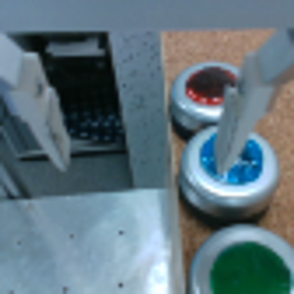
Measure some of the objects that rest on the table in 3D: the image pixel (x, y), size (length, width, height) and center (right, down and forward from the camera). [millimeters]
silver tin with blue contents: [246, 190]; [66, 58, 43]; [57, 23, 264] mm

